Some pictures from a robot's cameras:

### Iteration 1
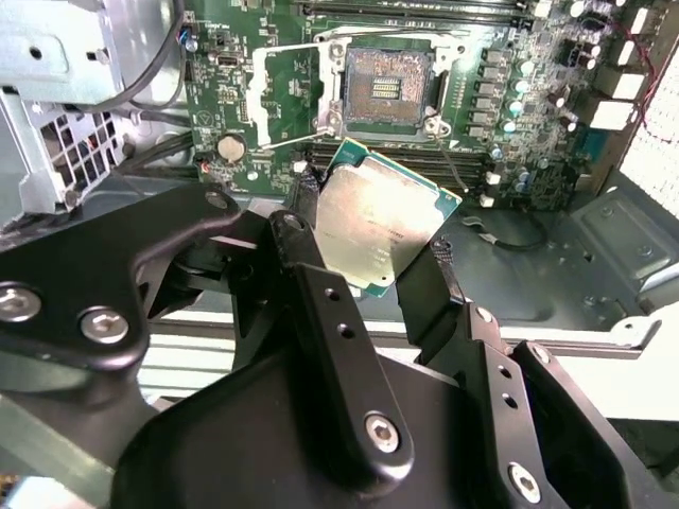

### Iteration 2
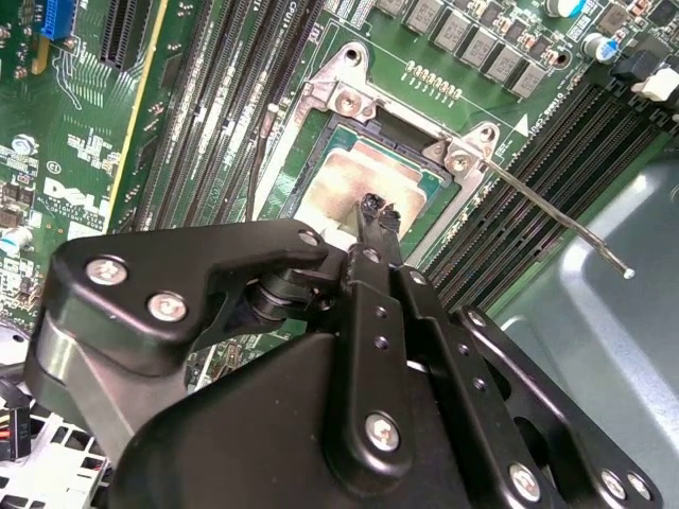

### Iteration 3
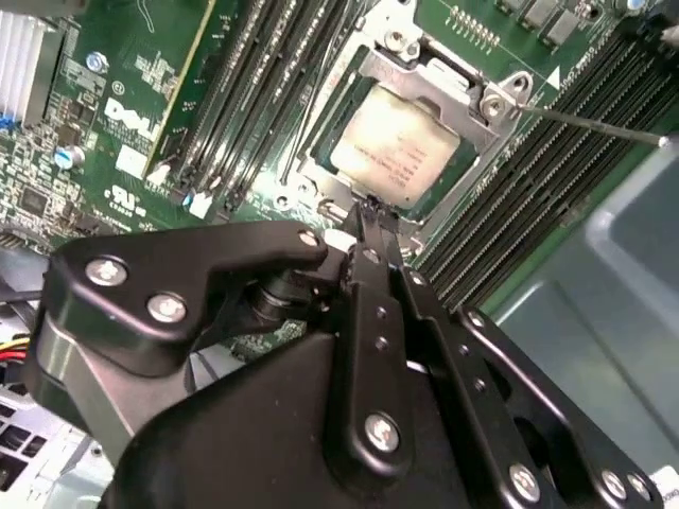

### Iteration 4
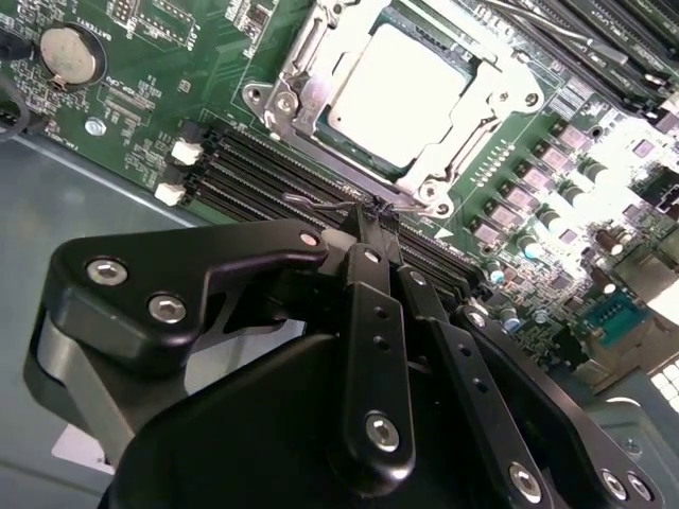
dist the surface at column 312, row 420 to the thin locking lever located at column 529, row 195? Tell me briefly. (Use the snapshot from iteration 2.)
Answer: About 97 millimetres, straight-line.
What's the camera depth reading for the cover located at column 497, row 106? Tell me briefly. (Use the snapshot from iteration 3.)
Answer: It's roughly 163 millimetres from the lens.
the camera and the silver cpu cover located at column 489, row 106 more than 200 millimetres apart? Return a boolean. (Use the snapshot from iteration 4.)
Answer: false
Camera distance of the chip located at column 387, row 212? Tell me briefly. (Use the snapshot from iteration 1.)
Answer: 142 millimetres.
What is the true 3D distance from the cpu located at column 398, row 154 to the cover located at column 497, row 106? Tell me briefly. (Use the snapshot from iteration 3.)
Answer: I get 42 millimetres.
